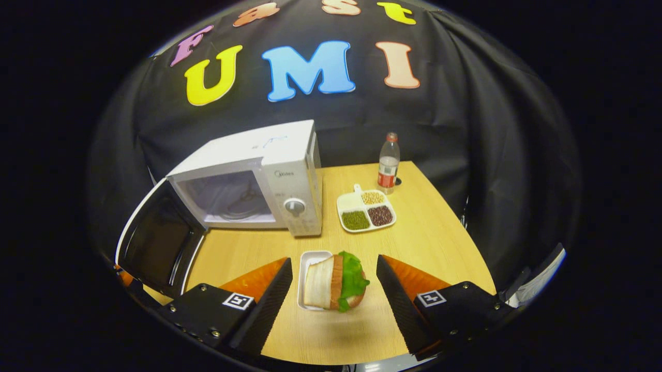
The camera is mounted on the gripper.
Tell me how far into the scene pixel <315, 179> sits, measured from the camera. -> 39.2 cm
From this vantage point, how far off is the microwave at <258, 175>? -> 30.8 cm
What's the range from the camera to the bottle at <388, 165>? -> 46.0 cm
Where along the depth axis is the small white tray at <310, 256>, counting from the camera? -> 34.5 cm
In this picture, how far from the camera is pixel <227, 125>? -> 54.7 cm
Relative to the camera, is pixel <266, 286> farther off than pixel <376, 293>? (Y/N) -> N
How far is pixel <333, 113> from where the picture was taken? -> 59.3 cm
